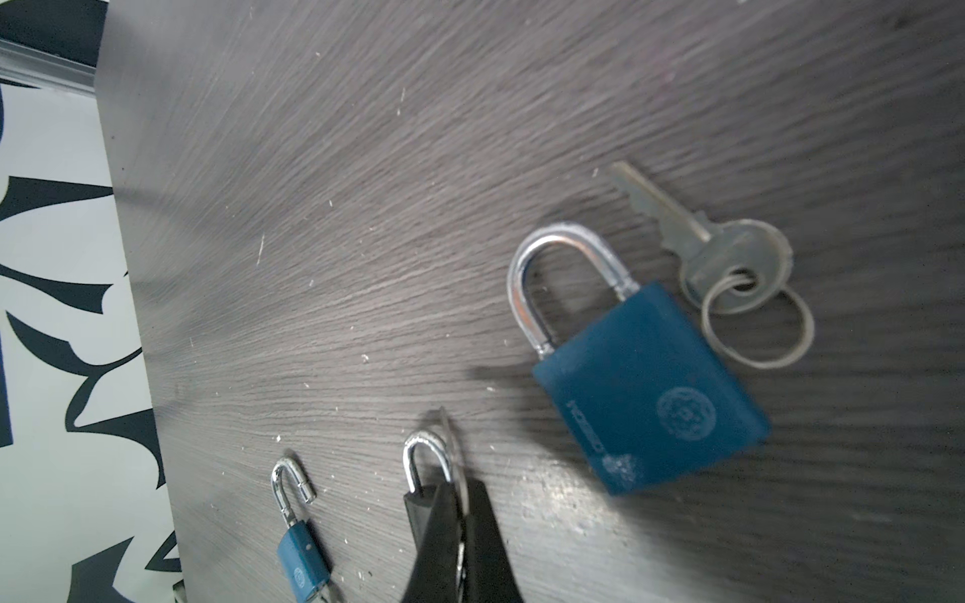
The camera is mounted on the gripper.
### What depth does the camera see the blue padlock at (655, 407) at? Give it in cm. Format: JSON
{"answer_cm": 7.2}

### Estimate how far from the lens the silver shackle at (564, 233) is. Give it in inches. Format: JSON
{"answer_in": 3.4}

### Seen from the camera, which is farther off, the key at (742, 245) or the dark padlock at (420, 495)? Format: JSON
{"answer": "dark padlock"}

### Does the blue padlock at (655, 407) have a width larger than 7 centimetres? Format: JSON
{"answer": false}

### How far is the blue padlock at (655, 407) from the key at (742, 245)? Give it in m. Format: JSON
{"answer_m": 0.036}

